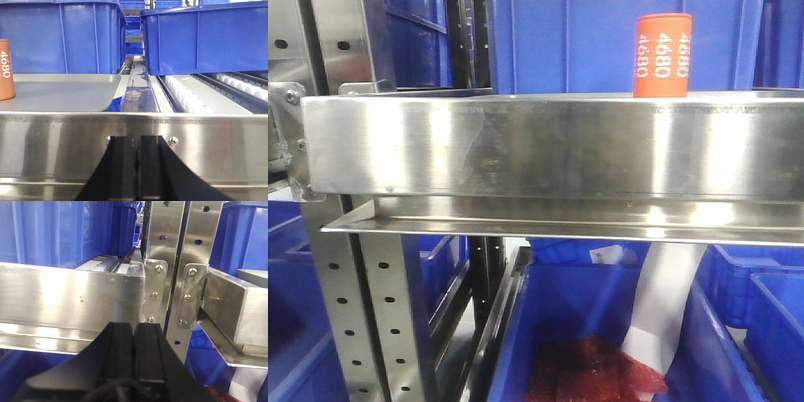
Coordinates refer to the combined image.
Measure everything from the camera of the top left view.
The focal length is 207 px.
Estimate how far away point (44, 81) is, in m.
0.43
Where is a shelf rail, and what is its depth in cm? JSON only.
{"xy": [201, 146], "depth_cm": 18.1}
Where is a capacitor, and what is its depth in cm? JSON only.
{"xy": [6, 69], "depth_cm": 28.9}
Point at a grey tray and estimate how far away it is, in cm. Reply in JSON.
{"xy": [63, 94], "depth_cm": 33.3}
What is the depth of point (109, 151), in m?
0.10
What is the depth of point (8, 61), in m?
0.29
